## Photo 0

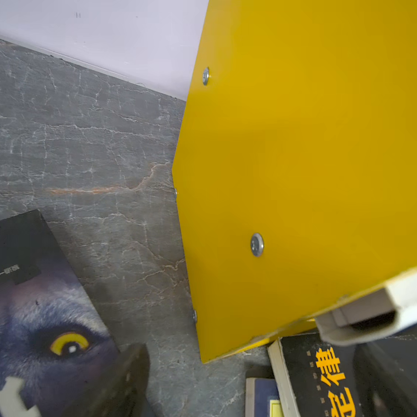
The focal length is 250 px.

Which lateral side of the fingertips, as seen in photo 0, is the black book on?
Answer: Right.
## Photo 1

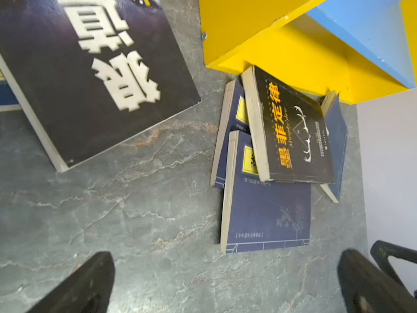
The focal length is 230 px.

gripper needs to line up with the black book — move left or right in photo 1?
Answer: Right.
